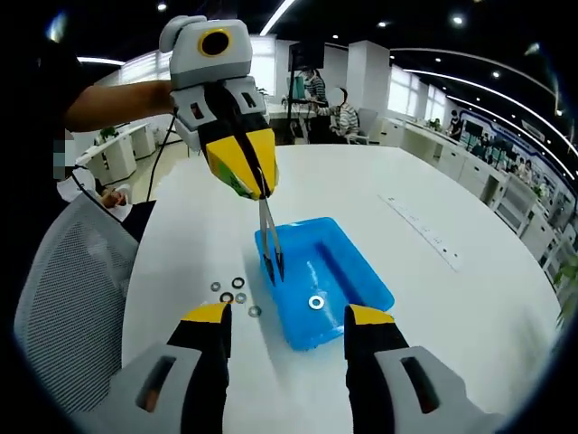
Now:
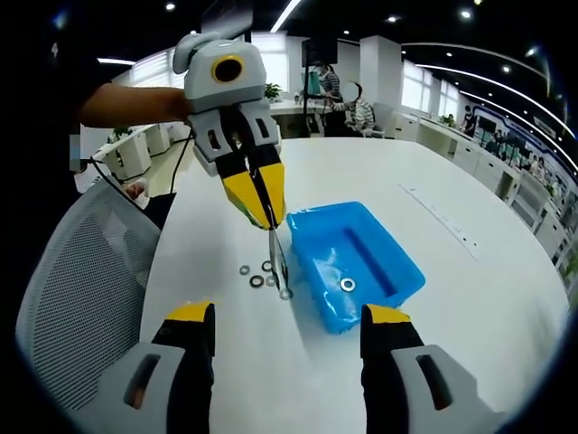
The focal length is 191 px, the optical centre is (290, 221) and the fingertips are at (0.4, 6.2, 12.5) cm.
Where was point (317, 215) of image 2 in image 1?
[290, 232]
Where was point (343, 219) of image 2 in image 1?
[315, 235]
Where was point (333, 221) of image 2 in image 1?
[305, 237]
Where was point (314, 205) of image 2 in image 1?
[287, 222]
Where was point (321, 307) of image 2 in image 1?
[287, 325]
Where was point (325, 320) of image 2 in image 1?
[291, 338]
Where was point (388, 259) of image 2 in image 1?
[358, 278]
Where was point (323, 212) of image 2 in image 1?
[296, 229]
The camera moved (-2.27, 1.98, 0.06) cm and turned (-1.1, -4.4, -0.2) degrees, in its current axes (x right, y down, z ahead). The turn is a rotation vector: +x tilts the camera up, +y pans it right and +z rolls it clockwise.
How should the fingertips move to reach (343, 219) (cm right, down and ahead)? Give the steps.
In image 1: (315, 235)
Lens distortion: too large to triangulate
Estimated depth ≈ 29.8 cm
Right of the camera ≈ 8.5 cm
Down from the camera ≈ -0.3 cm
Offset = (right, down, depth) - fingertips = (8.5, -0.3, 29.8) - (0.4, 6.2, 12.5) = (8.1, -6.5, 17.3) cm
Is that point where the fingertips would close? no
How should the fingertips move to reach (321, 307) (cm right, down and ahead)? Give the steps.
In image 1: (287, 325)
Lens distortion: too large to triangulate
Estimated depth ≈ 19.3 cm
Right of the camera ≈ 3.4 cm
Down from the camera ≈ 9.5 cm
Offset = (right, down, depth) - fingertips = (3.4, 9.5, 19.3) - (0.4, 6.2, 12.5) = (3.0, 3.3, 6.8) cm
Is that point where the fingertips would close? no
